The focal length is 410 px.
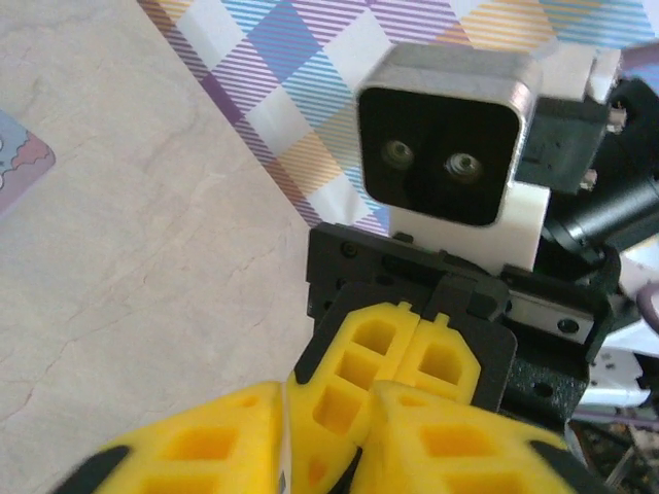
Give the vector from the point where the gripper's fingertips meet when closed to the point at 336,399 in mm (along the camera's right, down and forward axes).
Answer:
(2, 3, 10)

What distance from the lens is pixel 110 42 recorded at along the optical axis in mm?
498

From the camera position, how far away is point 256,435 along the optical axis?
6.6cm

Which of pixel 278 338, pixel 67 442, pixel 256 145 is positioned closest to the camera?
pixel 67 442

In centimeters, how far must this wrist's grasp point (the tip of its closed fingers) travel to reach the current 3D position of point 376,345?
3.0

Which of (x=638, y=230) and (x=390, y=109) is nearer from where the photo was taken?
(x=390, y=109)

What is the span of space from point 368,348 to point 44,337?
299 mm

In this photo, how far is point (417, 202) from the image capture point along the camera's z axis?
12.6cm

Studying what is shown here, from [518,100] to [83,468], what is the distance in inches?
4.19

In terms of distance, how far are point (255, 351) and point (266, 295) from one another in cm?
8.0

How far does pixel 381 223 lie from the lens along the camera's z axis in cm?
72.5

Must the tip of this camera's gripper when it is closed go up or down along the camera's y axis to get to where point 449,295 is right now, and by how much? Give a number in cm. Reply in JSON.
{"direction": "up", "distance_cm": 2.1}

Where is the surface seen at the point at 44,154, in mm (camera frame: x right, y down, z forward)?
(-202, -68, 290)

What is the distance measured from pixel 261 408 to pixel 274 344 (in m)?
0.436

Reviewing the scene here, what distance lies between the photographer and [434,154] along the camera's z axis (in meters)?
0.111

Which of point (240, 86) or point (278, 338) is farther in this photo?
point (240, 86)

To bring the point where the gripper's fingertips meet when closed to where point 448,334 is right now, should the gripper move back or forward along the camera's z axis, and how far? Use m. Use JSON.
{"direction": "forward", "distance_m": 0.019}

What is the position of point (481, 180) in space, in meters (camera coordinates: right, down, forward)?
(0.043, -0.018, 0.109)

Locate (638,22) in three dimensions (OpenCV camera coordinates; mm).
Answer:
(383, -275, 488)

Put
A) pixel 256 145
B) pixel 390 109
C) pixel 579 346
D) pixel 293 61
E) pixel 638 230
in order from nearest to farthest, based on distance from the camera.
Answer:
pixel 390 109 → pixel 579 346 → pixel 638 230 → pixel 293 61 → pixel 256 145

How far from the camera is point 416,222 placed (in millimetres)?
152

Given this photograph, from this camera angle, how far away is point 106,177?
0.412 meters

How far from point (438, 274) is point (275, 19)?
0.600 m

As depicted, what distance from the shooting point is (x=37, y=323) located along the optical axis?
30.8 centimetres

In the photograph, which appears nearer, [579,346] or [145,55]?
[579,346]

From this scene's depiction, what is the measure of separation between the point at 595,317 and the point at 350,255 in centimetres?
8.0

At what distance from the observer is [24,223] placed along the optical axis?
0.331 m
